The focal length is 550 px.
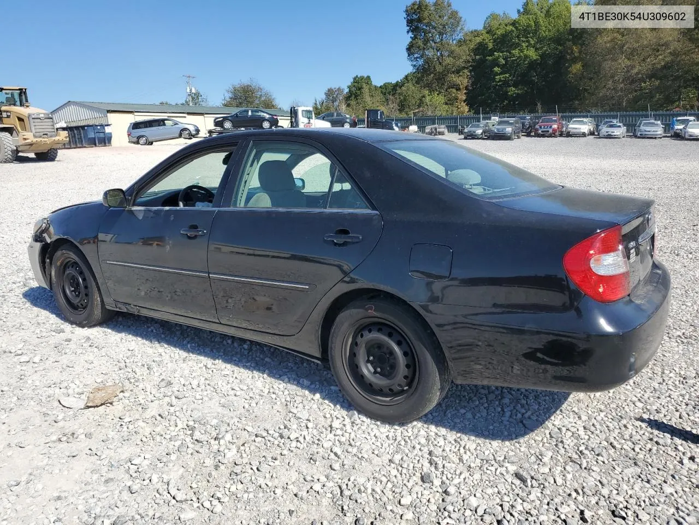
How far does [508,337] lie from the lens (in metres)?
2.61

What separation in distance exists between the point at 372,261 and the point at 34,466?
2048mm

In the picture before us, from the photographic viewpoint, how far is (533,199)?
3.00 m

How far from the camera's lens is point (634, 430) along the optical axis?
2926 mm

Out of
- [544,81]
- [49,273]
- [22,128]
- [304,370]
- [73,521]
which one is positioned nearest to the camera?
[73,521]

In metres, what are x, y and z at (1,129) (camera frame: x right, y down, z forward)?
(-15.17, -5.78, 23.83)

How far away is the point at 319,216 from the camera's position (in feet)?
10.5

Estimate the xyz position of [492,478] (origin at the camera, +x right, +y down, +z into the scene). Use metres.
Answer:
(0.68, 1.03, 2.61)

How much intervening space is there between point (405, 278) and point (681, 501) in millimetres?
1557

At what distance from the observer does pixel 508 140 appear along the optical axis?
130 feet

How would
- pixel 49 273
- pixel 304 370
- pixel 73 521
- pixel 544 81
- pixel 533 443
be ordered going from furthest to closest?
pixel 544 81 > pixel 49 273 > pixel 304 370 > pixel 533 443 > pixel 73 521

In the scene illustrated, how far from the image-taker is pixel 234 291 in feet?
11.6

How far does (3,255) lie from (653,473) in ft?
26.9

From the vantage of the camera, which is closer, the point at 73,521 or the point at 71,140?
the point at 73,521

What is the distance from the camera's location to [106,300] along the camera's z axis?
4438 millimetres

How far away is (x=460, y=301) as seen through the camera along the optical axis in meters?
2.68

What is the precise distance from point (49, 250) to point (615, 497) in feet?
15.3

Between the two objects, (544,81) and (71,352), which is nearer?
(71,352)

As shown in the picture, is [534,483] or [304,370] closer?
[534,483]

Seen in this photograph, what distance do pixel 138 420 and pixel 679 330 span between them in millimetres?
3912

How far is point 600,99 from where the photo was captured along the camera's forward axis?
62250 millimetres

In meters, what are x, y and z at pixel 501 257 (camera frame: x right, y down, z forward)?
(0.72, -0.02, 2.60)

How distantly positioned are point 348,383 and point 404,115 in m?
65.6
